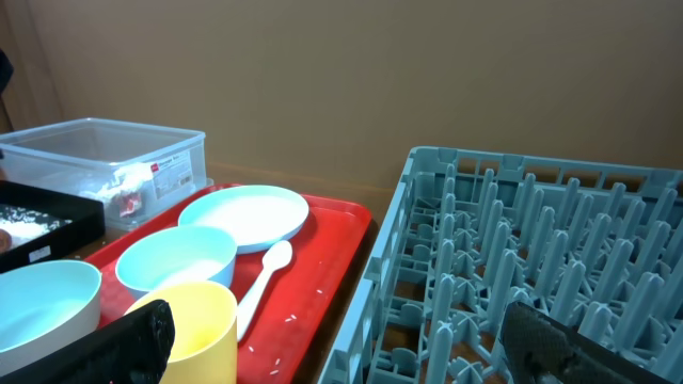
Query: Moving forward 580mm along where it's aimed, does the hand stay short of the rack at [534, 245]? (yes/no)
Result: No.
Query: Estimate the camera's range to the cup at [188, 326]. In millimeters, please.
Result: 262
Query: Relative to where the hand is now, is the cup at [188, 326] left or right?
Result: left
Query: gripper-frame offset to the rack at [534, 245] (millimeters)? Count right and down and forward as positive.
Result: [240, 167, 288]
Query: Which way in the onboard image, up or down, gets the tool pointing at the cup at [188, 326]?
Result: down
